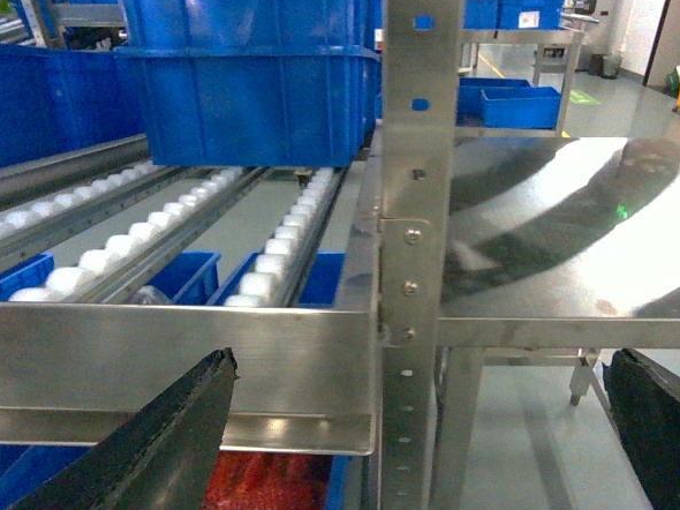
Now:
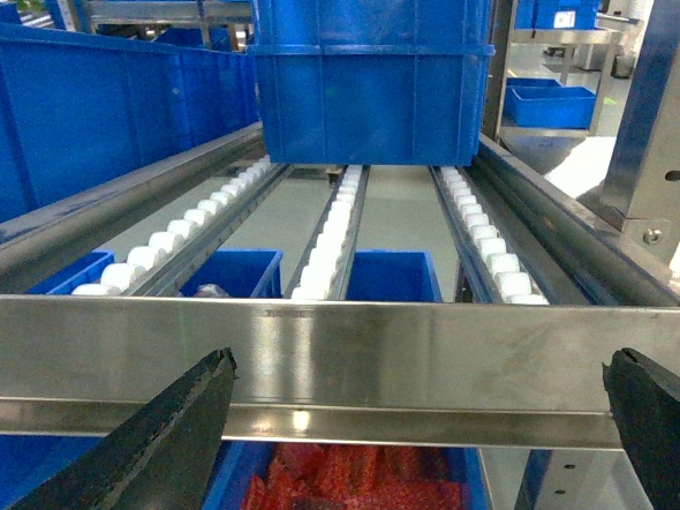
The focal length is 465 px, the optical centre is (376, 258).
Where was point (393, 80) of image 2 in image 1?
[261, 81]
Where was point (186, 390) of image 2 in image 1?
on the gripper
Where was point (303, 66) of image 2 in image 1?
[172, 68]
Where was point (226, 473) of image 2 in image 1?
hidden
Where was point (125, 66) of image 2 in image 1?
out of view
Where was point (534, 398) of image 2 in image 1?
hidden
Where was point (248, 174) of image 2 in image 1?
[119, 176]
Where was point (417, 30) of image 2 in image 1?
[280, 32]
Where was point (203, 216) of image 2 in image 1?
[25, 218]
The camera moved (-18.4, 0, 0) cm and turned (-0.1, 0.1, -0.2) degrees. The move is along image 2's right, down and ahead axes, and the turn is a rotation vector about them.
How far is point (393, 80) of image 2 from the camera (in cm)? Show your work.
In image 1: (261, 81)
Lens distortion: small
Without the rotation = (261, 81) rotated by (0.1, -0.1, 0.2) degrees = (261, 80)
Shift in x = 261 - 393 = -132 px
Pixels from centre = 261 - 376 = -115 px
Depth = (focal length * move right - pixels from centre * move ahead) / shift = (465 * (-18.4) - (-115) * 0) / (-132) = (-8556 - 0) / (-132) = -8556 / (-132) = 64.8 cm
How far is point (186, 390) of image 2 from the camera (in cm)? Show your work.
In image 1: it moves with the camera, so can't triangulate
Depth: about 8.3 cm
